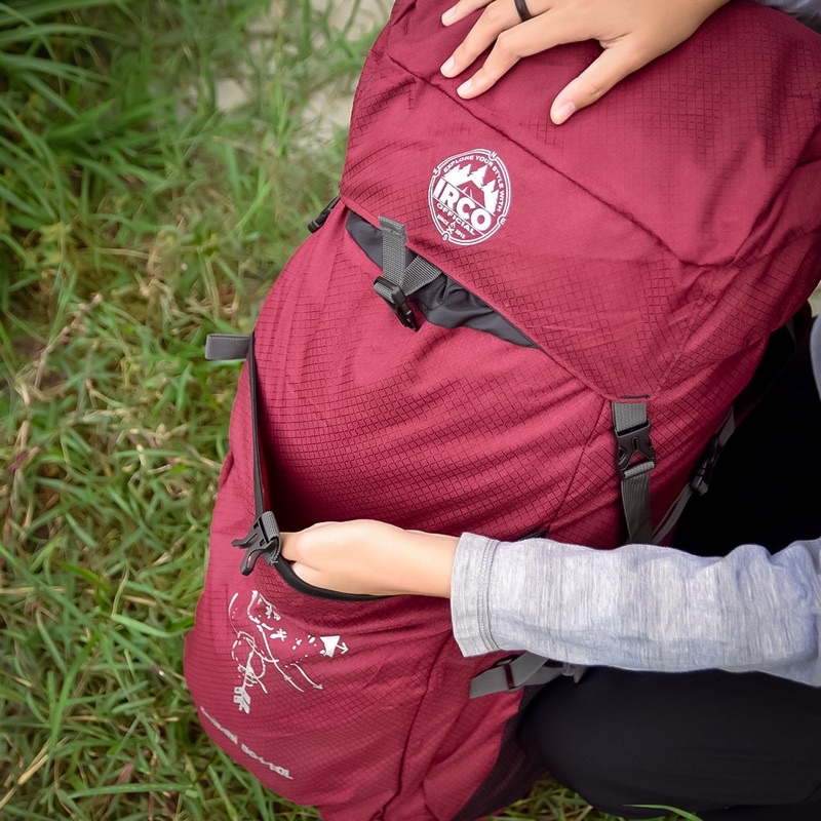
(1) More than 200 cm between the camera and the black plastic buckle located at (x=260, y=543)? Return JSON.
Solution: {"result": false}
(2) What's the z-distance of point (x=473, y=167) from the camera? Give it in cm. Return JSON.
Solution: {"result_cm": 73.5}
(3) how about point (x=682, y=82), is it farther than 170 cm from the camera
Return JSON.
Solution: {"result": false}
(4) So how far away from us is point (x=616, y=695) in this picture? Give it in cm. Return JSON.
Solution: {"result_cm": 88.4}
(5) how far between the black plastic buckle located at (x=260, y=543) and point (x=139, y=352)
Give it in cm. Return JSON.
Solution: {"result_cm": 41.7}
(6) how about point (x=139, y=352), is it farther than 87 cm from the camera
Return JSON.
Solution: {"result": true}
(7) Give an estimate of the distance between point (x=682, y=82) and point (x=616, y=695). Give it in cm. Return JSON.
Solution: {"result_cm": 44.2}
